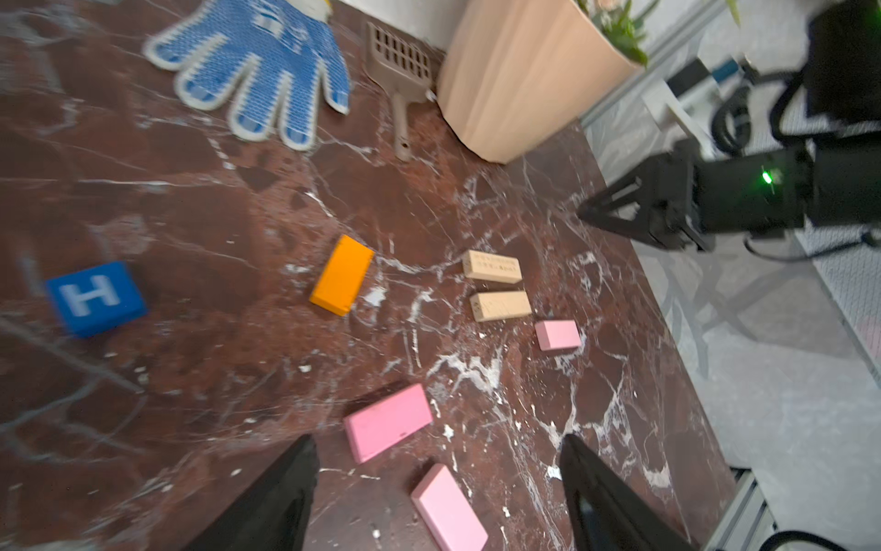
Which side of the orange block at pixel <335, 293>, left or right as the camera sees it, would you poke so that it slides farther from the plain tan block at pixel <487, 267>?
right
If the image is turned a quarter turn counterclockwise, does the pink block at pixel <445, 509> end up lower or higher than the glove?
higher
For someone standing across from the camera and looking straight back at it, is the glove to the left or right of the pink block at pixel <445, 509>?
right
